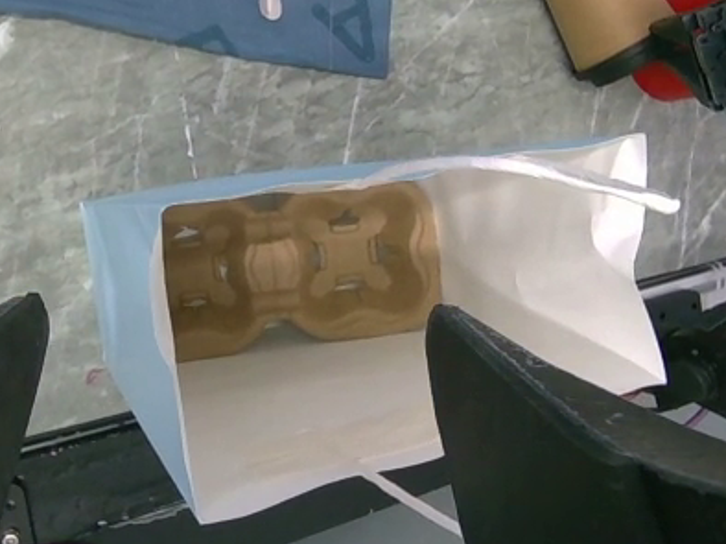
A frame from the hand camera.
Is the brown cup carrier at (x=303, y=272) over to the left of my hand? (yes/no)
no
Across the image, toward the paper bag at (x=540, y=281), which way does the brown cup carrier at (x=303, y=272) need to go? Left or right?
right
Will moving the gripper forward by 60 millimetres overshoot the paper bag at (x=540, y=281) at the fingertips? (yes/no)
no
